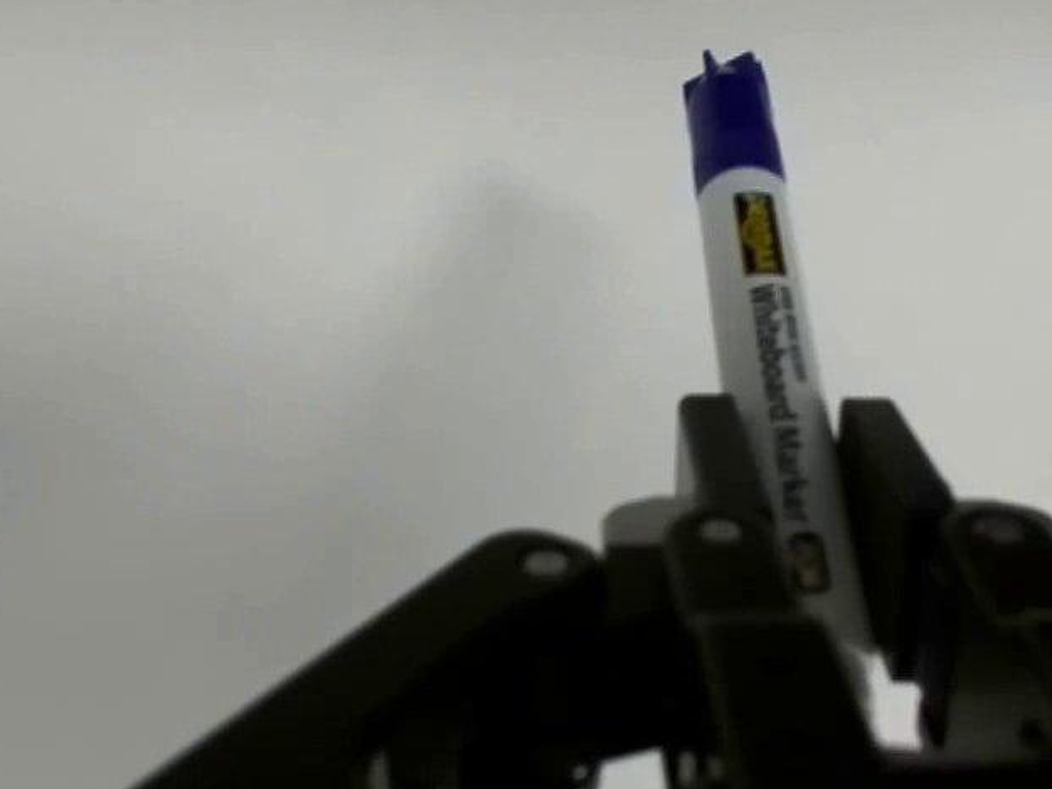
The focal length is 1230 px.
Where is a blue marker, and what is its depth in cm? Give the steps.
Position in the image: (749, 241)
Opposite edges: (719, 364), (811, 347)
Span in pixels = sqrt((811 - 719)^2 + (364 - 347)^2) = 94 px
Real span: about 1.3 cm
Depth = focal length * real span / span in pixels = 1230 * 1.3 / 94 = 17.0 cm
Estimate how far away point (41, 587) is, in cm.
24.8
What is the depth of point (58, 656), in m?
0.249
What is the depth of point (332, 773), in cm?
9.2
